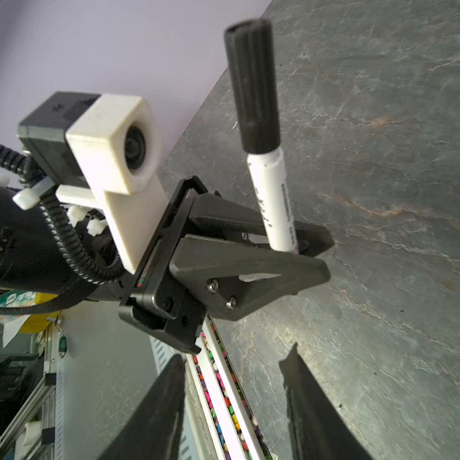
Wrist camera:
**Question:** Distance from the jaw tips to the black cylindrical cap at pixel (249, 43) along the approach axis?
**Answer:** It's 1.4 centimeters.

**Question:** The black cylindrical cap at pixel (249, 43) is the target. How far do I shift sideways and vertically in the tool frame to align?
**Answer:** It's 0.5 centimeters to the right and 9.5 centimeters up in the gripper's frame.

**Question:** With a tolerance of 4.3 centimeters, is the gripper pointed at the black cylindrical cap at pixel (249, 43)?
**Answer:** No.

